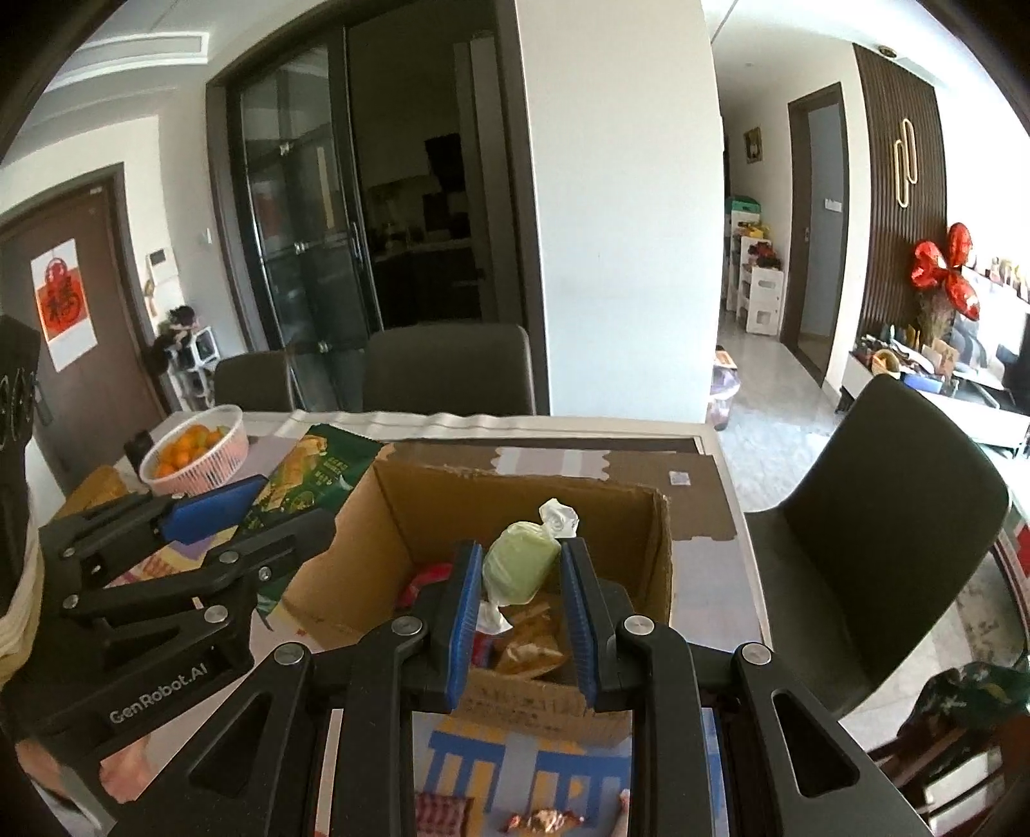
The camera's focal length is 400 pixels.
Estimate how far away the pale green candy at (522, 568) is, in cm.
12.1
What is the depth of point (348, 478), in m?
0.145
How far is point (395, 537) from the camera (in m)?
0.349
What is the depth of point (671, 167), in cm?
91.7
